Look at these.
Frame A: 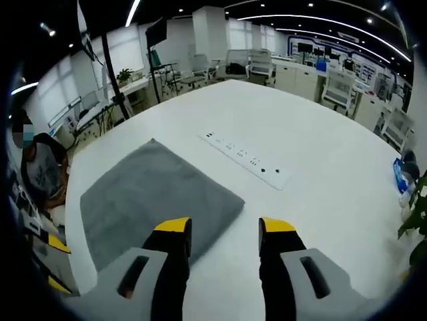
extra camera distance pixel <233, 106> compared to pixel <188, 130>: 11.9 cm.
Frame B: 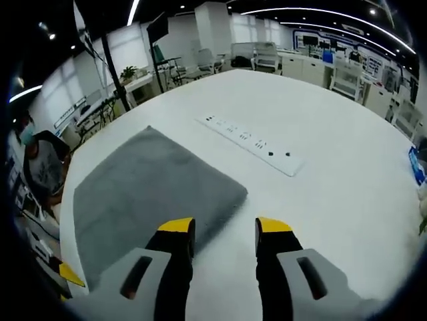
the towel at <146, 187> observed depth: 24.5 cm.
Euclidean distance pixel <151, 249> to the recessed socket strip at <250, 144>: 26.3 cm.
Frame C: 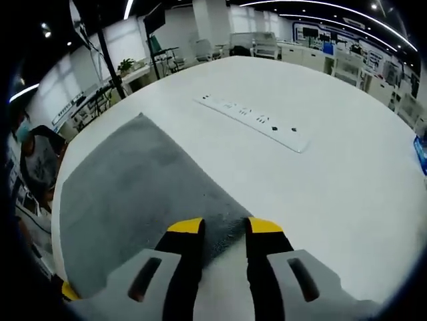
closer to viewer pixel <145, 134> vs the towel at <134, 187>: The towel at <134, 187>.
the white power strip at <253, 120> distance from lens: 25.1 cm.
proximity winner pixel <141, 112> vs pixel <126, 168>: Pixel <126, 168>.
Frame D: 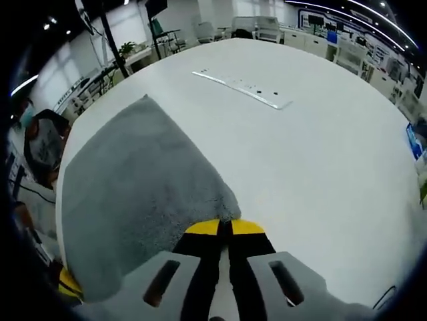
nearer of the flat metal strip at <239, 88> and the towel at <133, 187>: The towel.
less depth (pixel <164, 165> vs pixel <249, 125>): Pixel <164, 165>.
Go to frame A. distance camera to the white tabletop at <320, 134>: 40.1 cm.
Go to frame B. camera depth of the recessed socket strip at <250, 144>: 29.1 cm.
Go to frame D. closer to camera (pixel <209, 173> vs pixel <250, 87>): Pixel <209, 173>.
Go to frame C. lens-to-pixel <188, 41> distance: 335.7 cm.
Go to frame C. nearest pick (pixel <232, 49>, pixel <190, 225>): Pixel <190, 225>.
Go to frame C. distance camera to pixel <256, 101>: 30.1 cm.
